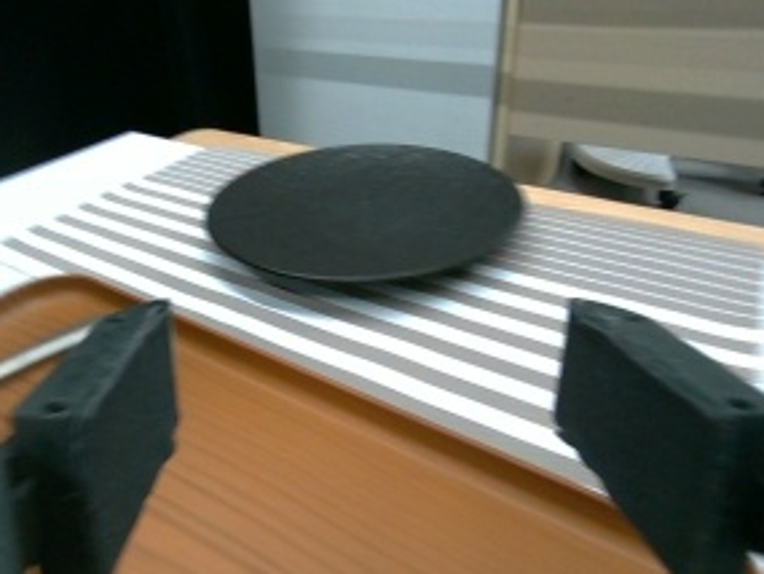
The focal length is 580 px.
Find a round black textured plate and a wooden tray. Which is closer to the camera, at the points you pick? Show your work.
Round black textured plate: at (371, 213), depth ≈ 40.3 cm
Wooden tray: at (333, 516), depth ≈ 20.8 cm
Compare the depths: 20.8 < 40.3
Answer: wooden tray
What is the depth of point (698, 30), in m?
1.133
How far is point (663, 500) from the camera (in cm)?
7.7
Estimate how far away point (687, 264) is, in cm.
33.8
